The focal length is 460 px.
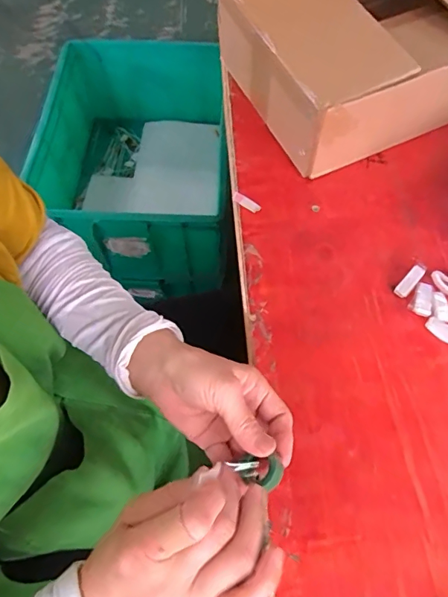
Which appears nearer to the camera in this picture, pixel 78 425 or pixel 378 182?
pixel 78 425

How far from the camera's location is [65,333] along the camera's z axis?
1.378 feet

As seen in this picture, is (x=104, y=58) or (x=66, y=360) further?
(x=104, y=58)

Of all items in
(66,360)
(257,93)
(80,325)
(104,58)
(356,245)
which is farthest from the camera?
(104,58)

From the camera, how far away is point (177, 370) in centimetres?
34.8

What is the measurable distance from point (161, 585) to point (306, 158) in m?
0.450

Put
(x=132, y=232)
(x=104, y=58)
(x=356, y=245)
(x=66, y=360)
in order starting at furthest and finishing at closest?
(x=104, y=58) → (x=132, y=232) → (x=356, y=245) → (x=66, y=360)

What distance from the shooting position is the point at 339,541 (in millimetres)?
388

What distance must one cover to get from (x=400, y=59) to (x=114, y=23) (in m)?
1.693

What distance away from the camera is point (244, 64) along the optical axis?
583mm

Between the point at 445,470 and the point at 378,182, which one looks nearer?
the point at 445,470

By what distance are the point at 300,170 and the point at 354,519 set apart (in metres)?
0.389

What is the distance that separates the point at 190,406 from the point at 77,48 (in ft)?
3.621

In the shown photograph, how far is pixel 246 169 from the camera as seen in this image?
574 mm

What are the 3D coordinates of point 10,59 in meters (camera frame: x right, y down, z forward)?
(-0.807, -0.902, 1.721)

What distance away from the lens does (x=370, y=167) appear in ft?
1.887

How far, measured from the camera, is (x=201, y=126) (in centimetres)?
126.2

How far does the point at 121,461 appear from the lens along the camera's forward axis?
451 mm

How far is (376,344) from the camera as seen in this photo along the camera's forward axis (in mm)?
464

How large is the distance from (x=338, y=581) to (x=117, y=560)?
7.98 inches

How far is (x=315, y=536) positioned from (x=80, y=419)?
242mm

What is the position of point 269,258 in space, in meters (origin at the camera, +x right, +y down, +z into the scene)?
(0.051, -0.045, 0.514)

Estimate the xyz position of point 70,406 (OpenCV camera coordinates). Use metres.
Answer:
(-0.152, 0.107, 0.450)
